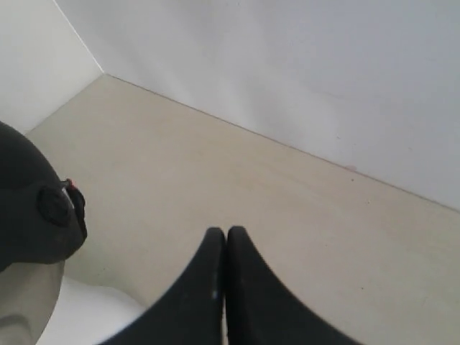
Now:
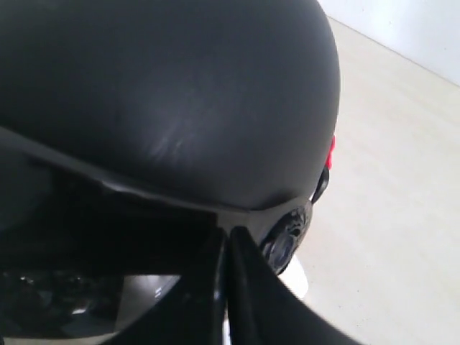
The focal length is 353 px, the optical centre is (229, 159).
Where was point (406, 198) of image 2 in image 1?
hidden
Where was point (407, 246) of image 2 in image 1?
hidden
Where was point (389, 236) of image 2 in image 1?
hidden
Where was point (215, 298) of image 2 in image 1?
on the gripper
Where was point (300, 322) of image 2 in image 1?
on the gripper
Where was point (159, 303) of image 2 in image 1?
on the gripper
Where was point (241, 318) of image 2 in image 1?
on the gripper
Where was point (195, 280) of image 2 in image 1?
on the gripper
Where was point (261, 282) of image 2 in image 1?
on the gripper
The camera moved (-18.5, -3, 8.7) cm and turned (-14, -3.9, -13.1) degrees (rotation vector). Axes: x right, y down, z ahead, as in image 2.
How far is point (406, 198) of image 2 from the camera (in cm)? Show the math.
Match in image 1: hidden, so can't triangulate
Depth by eye ≈ 44.2 cm
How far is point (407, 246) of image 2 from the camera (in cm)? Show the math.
Match in image 1: hidden, so can't triangulate
Depth by eye ≈ 41.0 cm
